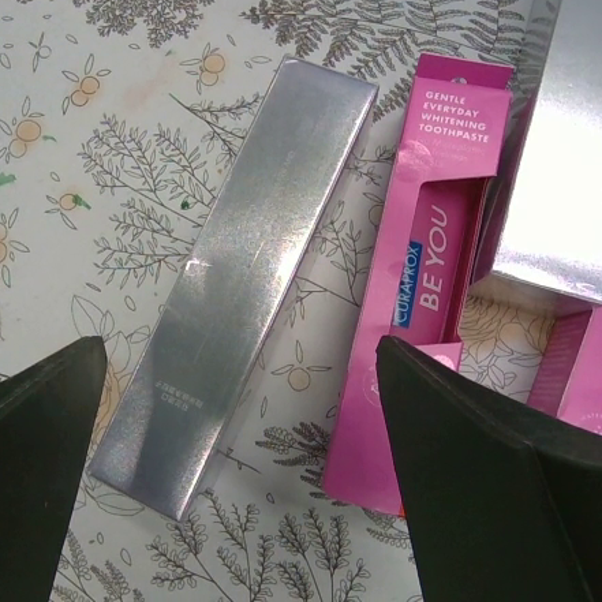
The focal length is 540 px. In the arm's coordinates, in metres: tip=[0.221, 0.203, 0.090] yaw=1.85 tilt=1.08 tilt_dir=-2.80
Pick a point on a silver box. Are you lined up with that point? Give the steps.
Silver box: at (178, 404)
Going straight down, the gripper lands at: (252, 357)
Gap right in the picture ≈ -0.025 m
Gap up in the picture ≈ -0.016 m
Picture right, in the arm's axes = (cos(yaw), sin(yaw)) = (cos(1.85), sin(1.85)) = (-0.276, 0.961)
Picture up, in the arm's axes = (-sin(yaw), cos(yaw)) = (-0.961, -0.276)
Move = gap right × picture right + gap up × picture up = -0.025 × (-0.276, 0.961) + (-0.016) × (-0.961, -0.276) = (0.022, -0.020) m
New position = tip + move = (0.221, 0.203) + (0.022, -0.020) = (0.243, 0.183) m
Length of the move = √(0.022² + (-0.020)²) = 0.030 m
Lined up (within 0.02 m)? 0.030 ≥ 0.02, so no
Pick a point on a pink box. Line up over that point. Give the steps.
Pink box: at (459, 97)
Going straight down, the gripper lands at: (252, 357)
Gap right in the picture ≈ 0.078 m
Gap up in the picture ≈ 0.096 m
Picture right, in the arm's axes = (cos(yaw), sin(yaw)) = (cos(1.85), sin(1.85)) = (-0.276, 0.961)
Picture up, in the arm's axes = (-sin(yaw), cos(yaw)) = (-0.961, -0.276)
Move = gap right × picture right + gap up × picture up = 0.078 × (-0.276, 0.961) + 0.096 × (-0.961, -0.276) = (-0.114, 0.048) m
New position = tip + move = (0.221, 0.203) + (-0.114, 0.048) = (0.107, 0.251) m
Length of the move = √((-0.114)² + 0.048²) = 0.124 m
Lined up before moving (within 0.02 m)? 0.124 ≥ 0.02, so no
